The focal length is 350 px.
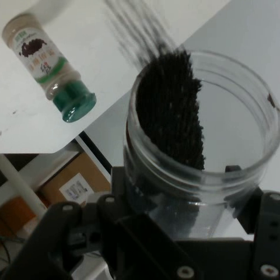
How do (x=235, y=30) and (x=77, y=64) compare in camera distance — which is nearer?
(x=77, y=64)

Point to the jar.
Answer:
(202,151)

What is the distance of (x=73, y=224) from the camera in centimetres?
13.0

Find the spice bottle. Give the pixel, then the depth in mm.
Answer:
(49, 71), 312 mm

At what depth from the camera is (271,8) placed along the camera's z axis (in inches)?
30.89

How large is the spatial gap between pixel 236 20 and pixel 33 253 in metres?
0.793

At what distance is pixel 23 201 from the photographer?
45.91 inches

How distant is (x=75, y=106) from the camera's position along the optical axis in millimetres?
308

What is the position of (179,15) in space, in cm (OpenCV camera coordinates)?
(6.6, -21.0, 60.2)

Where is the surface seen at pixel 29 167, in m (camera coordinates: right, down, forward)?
(-0.369, 0.091, 1.171)

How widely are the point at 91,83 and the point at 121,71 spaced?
7.8 cm

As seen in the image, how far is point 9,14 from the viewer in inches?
12.22

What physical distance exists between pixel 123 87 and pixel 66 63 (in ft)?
1.297

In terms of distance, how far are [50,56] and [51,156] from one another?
2.918 feet

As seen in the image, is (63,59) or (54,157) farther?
(54,157)

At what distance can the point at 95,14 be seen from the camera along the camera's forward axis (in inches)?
16.19

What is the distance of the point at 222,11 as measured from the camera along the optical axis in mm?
799

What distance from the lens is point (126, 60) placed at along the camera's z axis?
1.969 ft

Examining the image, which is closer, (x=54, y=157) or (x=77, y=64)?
(x=77, y=64)
